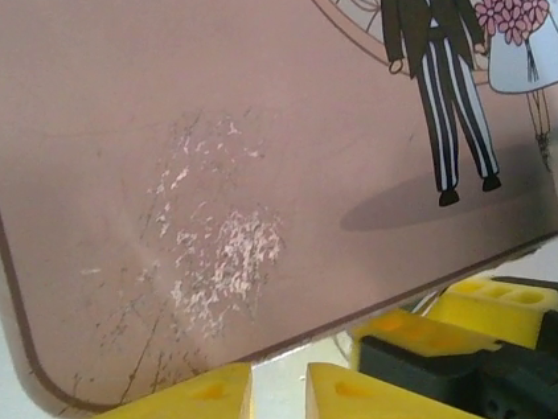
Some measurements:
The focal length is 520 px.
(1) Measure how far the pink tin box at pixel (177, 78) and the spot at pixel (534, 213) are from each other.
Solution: 10.4 cm or so.
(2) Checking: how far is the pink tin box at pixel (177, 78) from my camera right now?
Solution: Around 9.9 cm.
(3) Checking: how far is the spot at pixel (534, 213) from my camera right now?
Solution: Around 14.4 cm.
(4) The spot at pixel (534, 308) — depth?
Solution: That's 15.7 cm.
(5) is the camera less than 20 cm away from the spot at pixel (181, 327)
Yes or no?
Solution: Yes
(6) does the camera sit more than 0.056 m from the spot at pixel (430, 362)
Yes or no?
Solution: Yes
